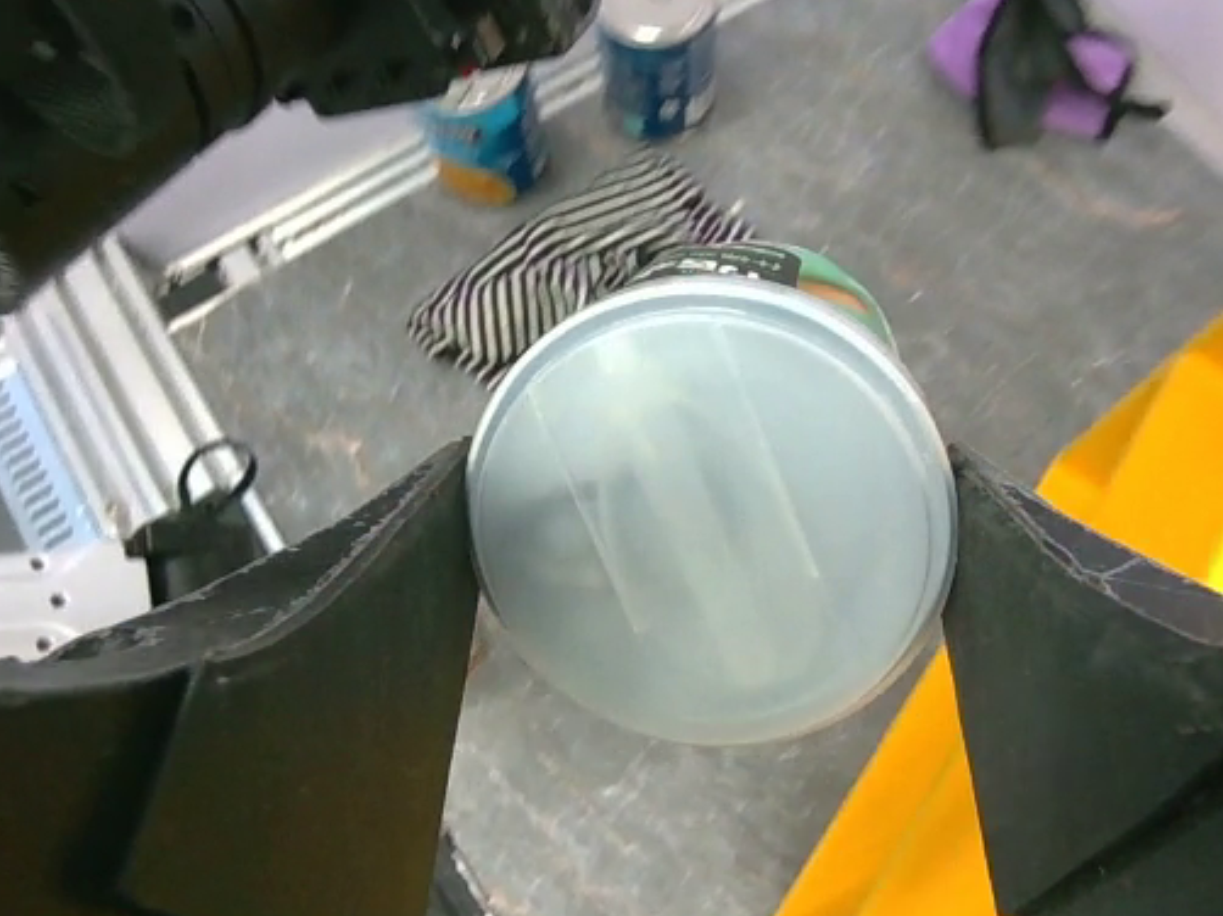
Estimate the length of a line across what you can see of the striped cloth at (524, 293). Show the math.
True size ≈ 21.7 cm
Edges: (426, 350), (702, 190)
Apparent size = √((702 − 426)² + (350 − 190)²) = 319 px
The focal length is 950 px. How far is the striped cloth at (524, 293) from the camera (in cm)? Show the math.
Depth = focal length × true size ÷ apparent size = 950 × 21.7 ÷ 319 = 64.6 cm
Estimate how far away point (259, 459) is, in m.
0.609
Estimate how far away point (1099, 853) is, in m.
0.084
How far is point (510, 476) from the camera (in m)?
0.134
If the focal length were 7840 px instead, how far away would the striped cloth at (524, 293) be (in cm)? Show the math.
Depth = focal length × true size ÷ apparent size = 7840 × 21.7 ÷ 319 = 533.3 cm
